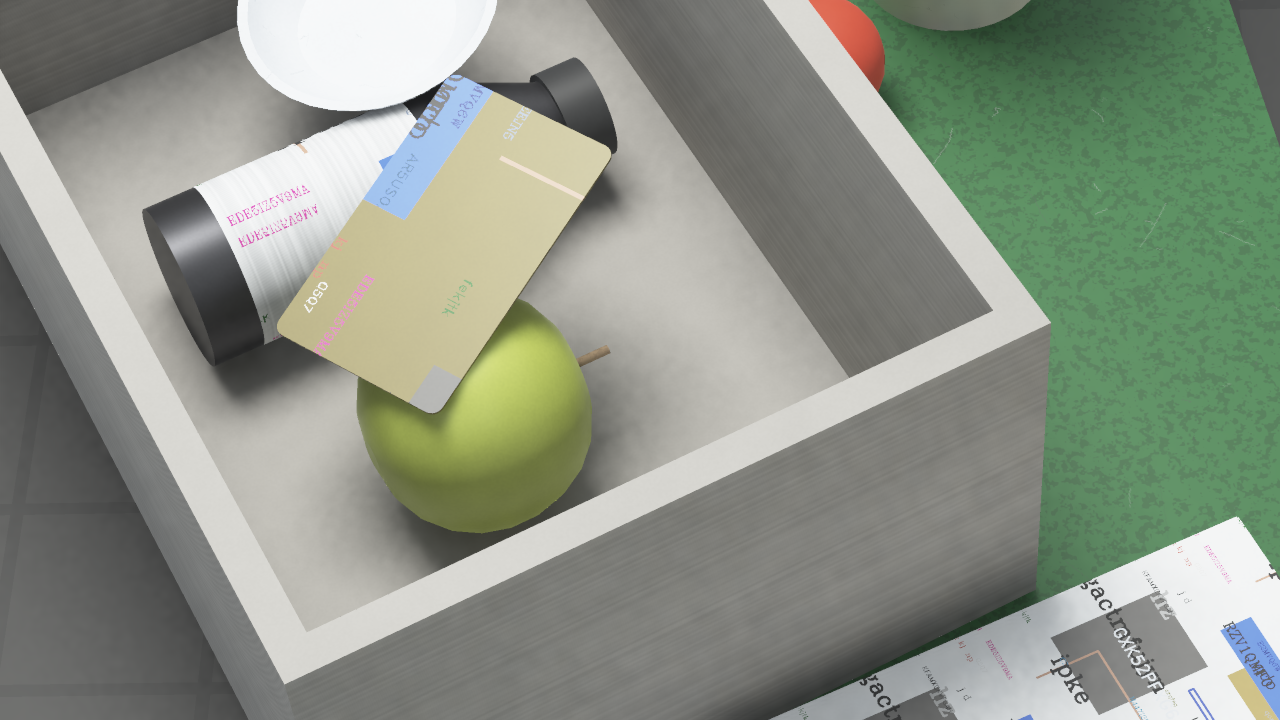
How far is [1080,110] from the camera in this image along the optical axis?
996 millimetres

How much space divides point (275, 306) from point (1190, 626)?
0.263m

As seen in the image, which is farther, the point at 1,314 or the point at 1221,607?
the point at 1,314

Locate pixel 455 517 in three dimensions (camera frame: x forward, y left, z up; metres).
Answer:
(0.887, 0.048, -0.041)

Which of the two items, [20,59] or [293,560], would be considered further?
[20,59]

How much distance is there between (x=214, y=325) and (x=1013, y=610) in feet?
0.754

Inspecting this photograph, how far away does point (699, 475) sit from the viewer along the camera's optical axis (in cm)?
78.5

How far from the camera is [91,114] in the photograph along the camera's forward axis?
101.6 cm

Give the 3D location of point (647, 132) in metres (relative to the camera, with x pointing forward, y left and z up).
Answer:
(0.998, -0.002, 0.067)

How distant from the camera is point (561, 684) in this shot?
2.686 feet

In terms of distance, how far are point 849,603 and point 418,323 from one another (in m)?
0.133

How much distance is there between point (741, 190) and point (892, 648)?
0.149 metres

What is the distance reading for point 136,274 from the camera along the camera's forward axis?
0.979 metres

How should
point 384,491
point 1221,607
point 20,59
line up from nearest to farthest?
point 1221,607 < point 384,491 < point 20,59

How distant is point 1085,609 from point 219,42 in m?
0.329

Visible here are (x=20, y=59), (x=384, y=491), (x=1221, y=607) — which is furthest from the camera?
(x=20, y=59)

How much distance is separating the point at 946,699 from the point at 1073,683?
3.3 centimetres

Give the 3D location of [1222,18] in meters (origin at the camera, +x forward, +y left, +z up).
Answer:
(1.013, -0.174, 0.102)

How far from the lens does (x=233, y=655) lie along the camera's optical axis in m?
0.853

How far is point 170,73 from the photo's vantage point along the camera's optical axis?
3.357 feet

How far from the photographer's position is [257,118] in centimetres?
101.1

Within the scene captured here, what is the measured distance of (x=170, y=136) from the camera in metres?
1.009
